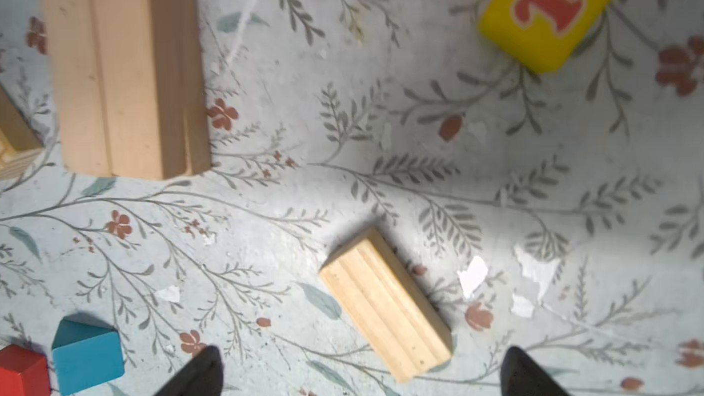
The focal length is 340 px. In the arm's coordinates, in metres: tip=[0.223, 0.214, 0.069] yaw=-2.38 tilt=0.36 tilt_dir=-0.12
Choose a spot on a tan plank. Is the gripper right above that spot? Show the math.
Tan plank: at (375, 289)
Where the gripper would land: (386, 280)
Gap right in the image ≈ -0.005 m
Gap up in the image ≈ -0.004 m
Image right, in the arm's axes = (cos(yaw), sin(yaw)) = (cos(-2.38), sin(-2.38)) = (-0.724, -0.690)
Image up, in the arm's axes = (-sin(yaw), cos(yaw)) = (0.690, -0.724)
Move = gap right * image right + gap up * image up = -0.005 * (-0.724, -0.690) + (-0.004) * (0.690, -0.724) = (0.001, 0.006) m
New position = tip + move = (0.223, 0.214) + (0.001, 0.006) = (0.224, 0.220) m
Distance to move = sqrt(0.001^2 + 0.006^2) = 0.006 m
Lined up (within 0.02 m)? 0.006 < 0.02, so yes
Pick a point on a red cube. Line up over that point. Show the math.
Red cube: at (17, 375)
Where the gripper would land: (386, 280)
Gap right in the image ≈ -0.226 m
Gap up in the image ≈ -0.085 m
Image right, in the arm's axes = (cos(yaw), sin(yaw)) = (cos(-2.38), sin(-2.38)) = (-0.724, -0.690)
Image up, in the arm's axes = (-sin(yaw), cos(yaw)) = (0.690, -0.724)
Move = gap right * image right + gap up * image up = -0.226 * (-0.724, -0.690) + (-0.085) * (0.690, -0.724) = (0.105, 0.217) m
New position = tip + move = (0.223, 0.214) + (0.105, 0.217) = (0.328, 0.431) m
Distance to move = sqrt(0.105^2 + 0.217^2) = 0.241 m
Lined up to begin with (within 0.02 m)? 0.241 >= 0.02, so no
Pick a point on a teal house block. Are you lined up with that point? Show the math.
Teal house block: at (87, 352)
Where the gripper would land: (386, 280)
Gap right in the image ≈ -0.172 m
Gap up in the image ≈ -0.063 m
Image right, in the arm's axes = (cos(yaw), sin(yaw)) = (cos(-2.38), sin(-2.38)) = (-0.724, -0.690)
Image up, in the arm's axes = (-sin(yaw), cos(yaw)) = (0.690, -0.724)
Move = gap right * image right + gap up * image up = -0.172 * (-0.724, -0.690) + (-0.063) * (0.690, -0.724) = (0.081, 0.164) m
New position = tip + move = (0.223, 0.214) + (0.081, 0.164) = (0.304, 0.378) m
Distance to move = sqrt(0.081^2 + 0.164^2) = 0.183 m
Lined up (within 0.02 m)? 0.183 >= 0.02, so no
